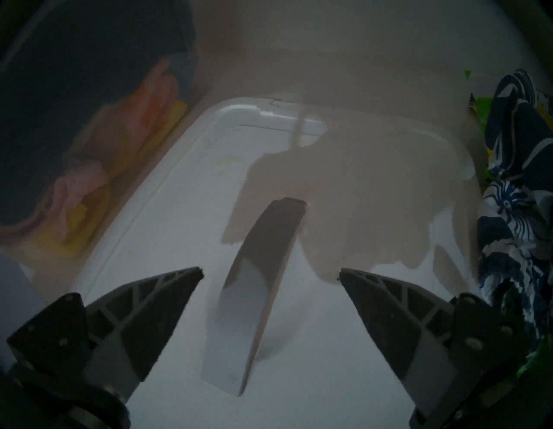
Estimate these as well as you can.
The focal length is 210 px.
Which has the larger depth value, the surface at (167, 88) or the surface at (115, 61)? Use a full sentence.
Looking at the surface at (167, 88) and the surface at (115, 61), the one further back is the surface at (167, 88).
Which has the larger depth value, the surface at (72, 130) or the surface at (253, 393)? Use a full sentence.
Looking at the surface at (72, 130) and the surface at (253, 393), the one further back is the surface at (72, 130).
Which has the larger depth value, the surface at (312, 212) or the surface at (132, 122)? Use a full sentence.
Looking at the surface at (312, 212) and the surface at (132, 122), the one further back is the surface at (132, 122).
From the viewpoint of this shot, is the surface at (166, 61) under 10 cm away?
No.
